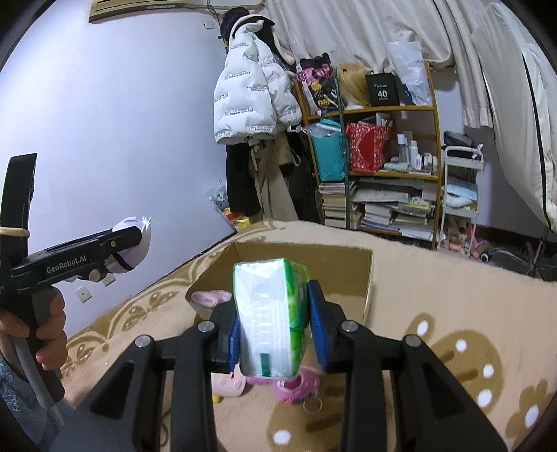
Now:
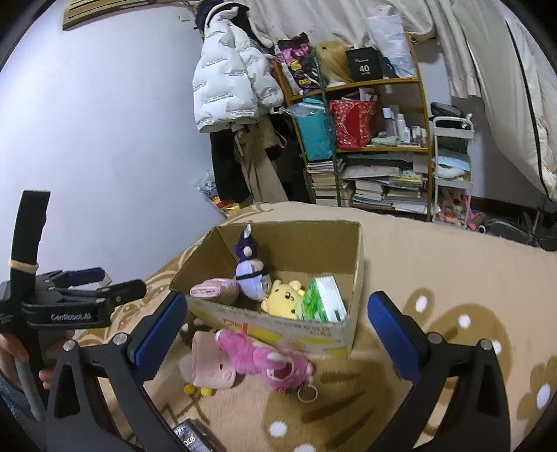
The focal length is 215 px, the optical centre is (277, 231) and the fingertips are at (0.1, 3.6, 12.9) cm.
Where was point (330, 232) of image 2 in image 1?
[343, 257]
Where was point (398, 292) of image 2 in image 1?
[401, 317]
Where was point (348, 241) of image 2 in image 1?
[360, 266]
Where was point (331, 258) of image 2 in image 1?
[343, 281]
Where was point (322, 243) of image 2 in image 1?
[337, 267]
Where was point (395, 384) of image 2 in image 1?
[390, 397]
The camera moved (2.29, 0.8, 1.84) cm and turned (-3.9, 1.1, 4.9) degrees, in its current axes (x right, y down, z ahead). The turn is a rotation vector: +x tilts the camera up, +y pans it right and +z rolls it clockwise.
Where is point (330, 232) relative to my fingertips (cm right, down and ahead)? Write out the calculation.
In image 1: (343, 257)
Lens distortion: too large to triangulate
Depth by eye ≈ 29.2 cm
Right of the camera = (x − centre x) × depth ÷ focal length = (330 − 277) × 29.2 ÷ 215 = 7.2 cm
Down from the camera = (y − centre y) × depth ÷ focal length = (232 − 231) × 29.2 ÷ 215 = 0.1 cm
From the fingertips = (right, down, depth) − fingertips = (7.2, 0.1, 29.2) − (0.1, 3.6, 12.9) = (7.1, -3.5, 16.3) cm
If I closed now, would that point be between the fingertips? no
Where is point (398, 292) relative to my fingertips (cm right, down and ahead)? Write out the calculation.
In image 1: (401, 317)
Lens distortion: too large to triangulate
Depth by eye ≈ 28.3 cm
Right of the camera ≈ 18.5 cm
Down from the camera ≈ 9.5 cm
From the fingertips = (right, down, depth) − fingertips = (18.5, 9.5, 28.3) − (0.1, 3.6, 12.9) = (18.4, 5.9, 15.4) cm
If I closed now, would that point be between the fingertips? no
